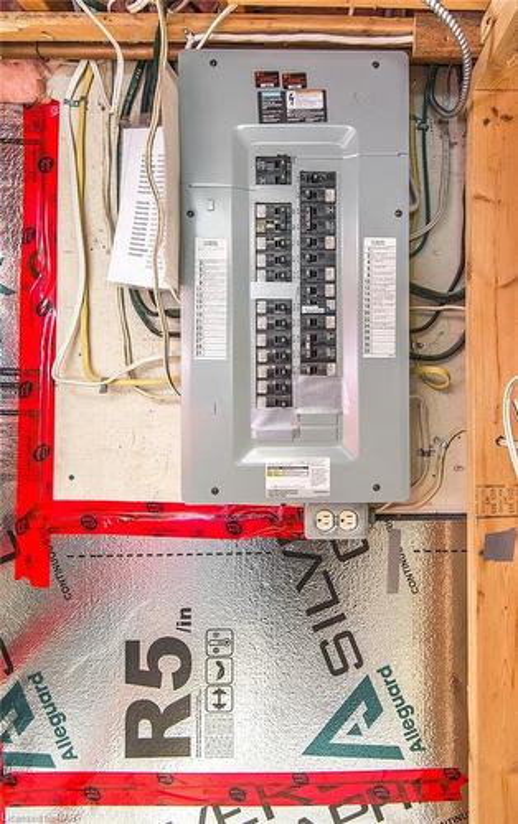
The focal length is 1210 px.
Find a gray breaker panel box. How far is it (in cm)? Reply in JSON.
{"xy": [296, 277], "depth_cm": 200.6}
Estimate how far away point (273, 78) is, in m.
2.001
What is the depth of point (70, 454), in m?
2.126
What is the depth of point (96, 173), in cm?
212.8
